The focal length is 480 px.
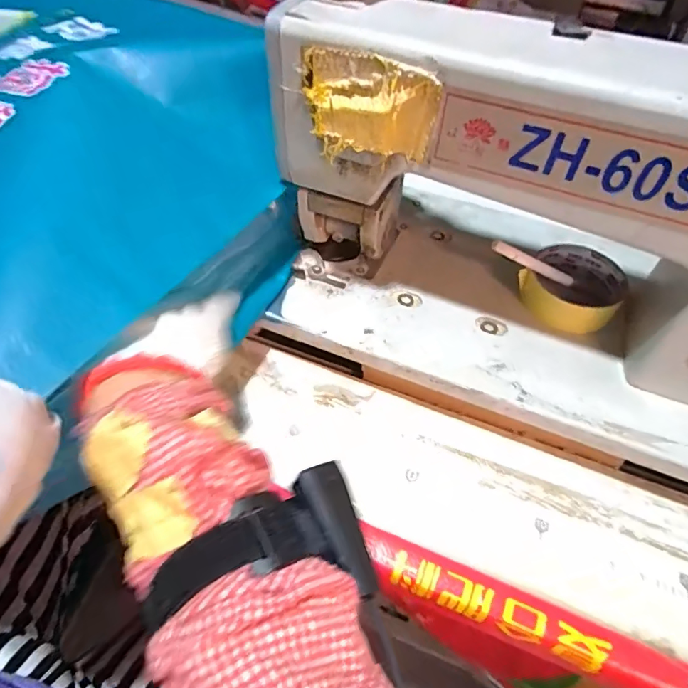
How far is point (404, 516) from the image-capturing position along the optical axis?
1.165 ft

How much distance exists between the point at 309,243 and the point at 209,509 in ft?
0.979

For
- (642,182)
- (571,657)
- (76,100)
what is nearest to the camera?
(642,182)

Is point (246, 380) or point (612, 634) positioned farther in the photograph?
point (246, 380)

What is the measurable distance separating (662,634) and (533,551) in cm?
8.8

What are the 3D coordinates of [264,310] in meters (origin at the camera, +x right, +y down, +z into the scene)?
(-0.068, -0.028, 0.405)

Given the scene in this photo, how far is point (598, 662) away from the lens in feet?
0.990

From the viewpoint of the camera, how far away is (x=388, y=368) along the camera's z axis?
0.390 m

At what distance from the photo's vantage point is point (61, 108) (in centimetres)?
33.5

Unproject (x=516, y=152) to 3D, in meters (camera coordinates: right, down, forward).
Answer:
(0.104, -0.115, 0.287)

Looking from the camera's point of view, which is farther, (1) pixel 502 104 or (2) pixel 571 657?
(2) pixel 571 657

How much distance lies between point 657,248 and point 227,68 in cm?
33.9

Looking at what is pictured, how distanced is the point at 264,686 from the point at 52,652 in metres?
0.321

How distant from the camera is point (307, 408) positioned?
409 millimetres

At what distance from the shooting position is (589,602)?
1.047ft

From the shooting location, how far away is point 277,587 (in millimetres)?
191

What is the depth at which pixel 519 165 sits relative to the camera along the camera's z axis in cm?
29.2

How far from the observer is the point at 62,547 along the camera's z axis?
1.575 ft

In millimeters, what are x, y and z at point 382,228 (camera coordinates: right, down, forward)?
(33, -99, 407)

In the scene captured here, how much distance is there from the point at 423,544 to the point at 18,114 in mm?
402

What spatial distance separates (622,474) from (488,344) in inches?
5.84

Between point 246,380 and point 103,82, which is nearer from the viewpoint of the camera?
point 103,82

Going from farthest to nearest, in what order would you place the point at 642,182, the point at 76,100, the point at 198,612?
1. the point at 76,100
2. the point at 642,182
3. the point at 198,612
